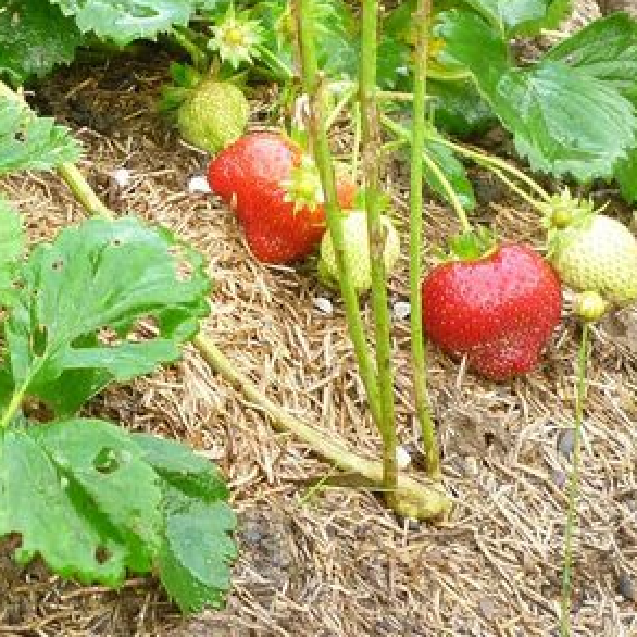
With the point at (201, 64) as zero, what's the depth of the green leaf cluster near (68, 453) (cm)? -18.0
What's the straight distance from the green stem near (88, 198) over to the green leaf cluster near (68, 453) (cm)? 12.6
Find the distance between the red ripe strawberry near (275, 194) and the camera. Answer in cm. 59.2
